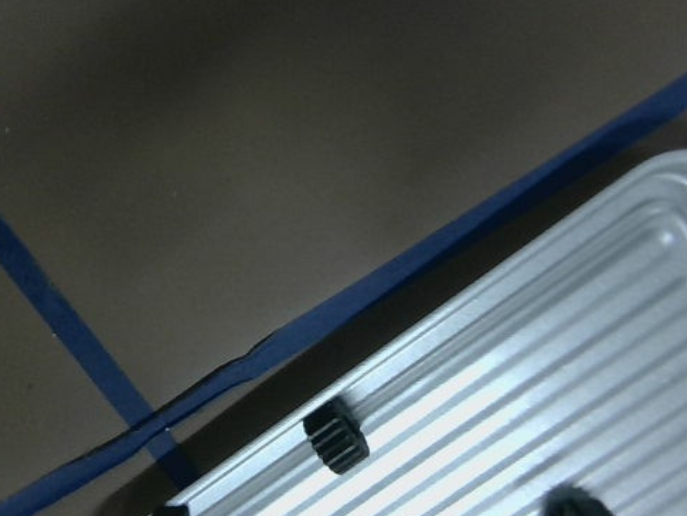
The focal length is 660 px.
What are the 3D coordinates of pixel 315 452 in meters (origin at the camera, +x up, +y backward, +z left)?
(-0.066, -0.222, 0.010)

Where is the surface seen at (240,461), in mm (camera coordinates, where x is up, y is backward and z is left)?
(-68, -218, 35)

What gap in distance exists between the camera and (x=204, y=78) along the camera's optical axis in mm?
200

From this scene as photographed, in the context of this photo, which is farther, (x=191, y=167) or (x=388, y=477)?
(x=388, y=477)

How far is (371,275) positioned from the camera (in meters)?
0.215

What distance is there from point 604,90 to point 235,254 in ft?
0.413

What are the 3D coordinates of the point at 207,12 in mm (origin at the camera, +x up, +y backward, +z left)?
(73, -197, 40)

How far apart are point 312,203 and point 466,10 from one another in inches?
2.91

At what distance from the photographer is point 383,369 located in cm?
21.8

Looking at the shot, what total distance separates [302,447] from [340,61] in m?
0.126

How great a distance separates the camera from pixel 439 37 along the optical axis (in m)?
0.203

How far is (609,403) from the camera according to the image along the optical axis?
0.225 m

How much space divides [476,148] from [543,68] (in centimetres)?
3.1

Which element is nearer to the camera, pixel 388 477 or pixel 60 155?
pixel 60 155

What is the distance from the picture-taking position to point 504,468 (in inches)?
8.95

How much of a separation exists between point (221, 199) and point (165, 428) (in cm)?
8.1

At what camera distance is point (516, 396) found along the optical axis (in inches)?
8.76

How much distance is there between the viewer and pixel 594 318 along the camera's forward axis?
21.9 centimetres

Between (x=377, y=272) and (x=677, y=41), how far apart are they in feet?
0.381

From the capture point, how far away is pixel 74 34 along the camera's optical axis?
0.196 m

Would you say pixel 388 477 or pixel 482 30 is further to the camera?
pixel 388 477
